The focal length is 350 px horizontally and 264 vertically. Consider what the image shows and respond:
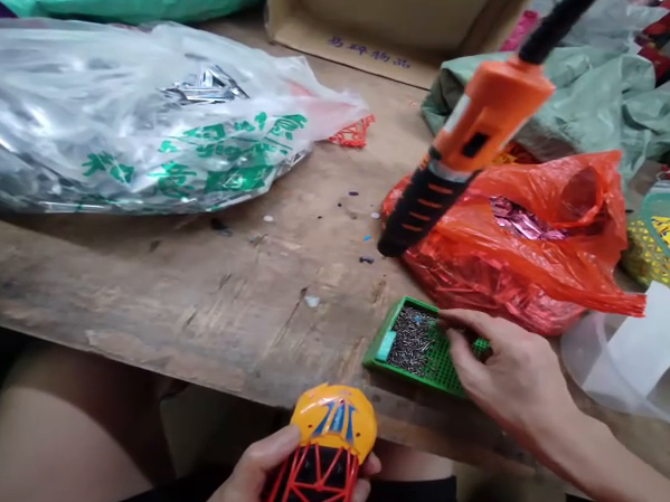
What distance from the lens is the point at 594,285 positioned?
33.9cm

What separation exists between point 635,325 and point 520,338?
22.1 cm

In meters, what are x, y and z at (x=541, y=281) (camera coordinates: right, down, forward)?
(0.188, 0.036, 0.301)

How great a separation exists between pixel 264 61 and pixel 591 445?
1.824 feet

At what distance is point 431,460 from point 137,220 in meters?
0.464

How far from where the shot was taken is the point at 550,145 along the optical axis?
0.443 meters

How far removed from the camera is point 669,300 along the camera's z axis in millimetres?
354

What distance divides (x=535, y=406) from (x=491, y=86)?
10.82 inches

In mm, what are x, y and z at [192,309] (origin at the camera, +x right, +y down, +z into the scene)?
(-122, 67, 351)

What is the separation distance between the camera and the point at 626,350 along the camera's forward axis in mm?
366

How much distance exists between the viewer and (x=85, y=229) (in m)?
0.378

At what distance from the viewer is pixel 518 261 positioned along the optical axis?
31.7cm

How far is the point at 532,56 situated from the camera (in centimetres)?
11.9

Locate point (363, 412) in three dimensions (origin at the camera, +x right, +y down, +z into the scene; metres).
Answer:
(0.026, 0.165, 0.296)

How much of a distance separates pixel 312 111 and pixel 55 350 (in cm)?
37.8

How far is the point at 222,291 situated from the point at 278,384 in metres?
0.120

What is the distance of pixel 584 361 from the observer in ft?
1.245

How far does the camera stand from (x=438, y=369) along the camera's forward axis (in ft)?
1.128
